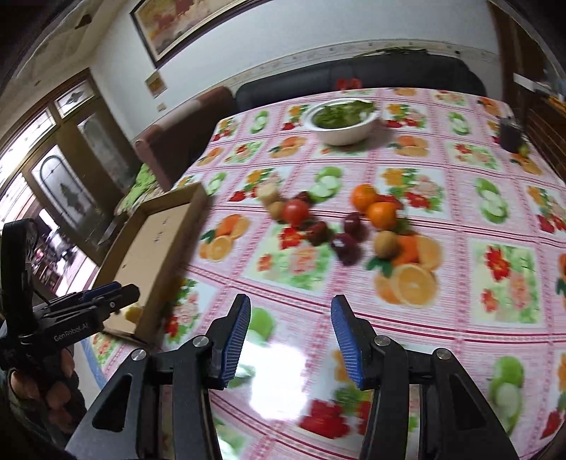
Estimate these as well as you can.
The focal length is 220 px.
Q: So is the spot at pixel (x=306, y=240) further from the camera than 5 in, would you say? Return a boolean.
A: True
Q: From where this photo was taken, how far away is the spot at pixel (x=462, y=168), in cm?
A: 23.5 cm
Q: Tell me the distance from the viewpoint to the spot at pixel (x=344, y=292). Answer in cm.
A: 19.6 cm
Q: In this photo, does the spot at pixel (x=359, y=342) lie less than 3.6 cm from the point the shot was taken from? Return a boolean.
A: False
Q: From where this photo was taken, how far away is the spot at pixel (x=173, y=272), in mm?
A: 278 mm
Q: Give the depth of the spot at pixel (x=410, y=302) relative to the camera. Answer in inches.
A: 6.5 in
